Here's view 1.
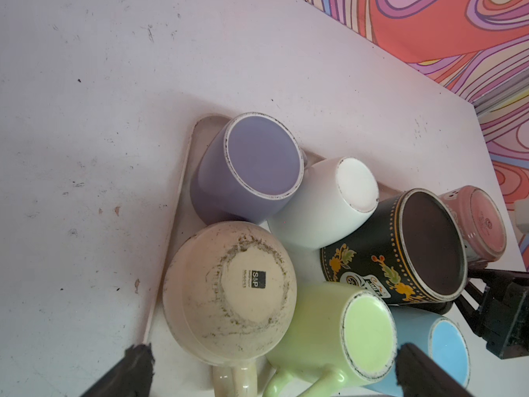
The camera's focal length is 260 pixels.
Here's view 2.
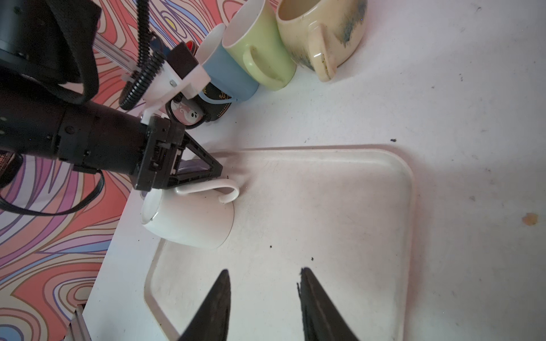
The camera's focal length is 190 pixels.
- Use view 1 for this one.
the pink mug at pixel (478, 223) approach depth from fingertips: 0.191 meters
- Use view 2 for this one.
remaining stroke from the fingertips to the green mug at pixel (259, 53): 0.236 meters
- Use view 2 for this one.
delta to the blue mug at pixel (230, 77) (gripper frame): 0.049 meters to the left / 0.073 meters up / 0.297 meters forward
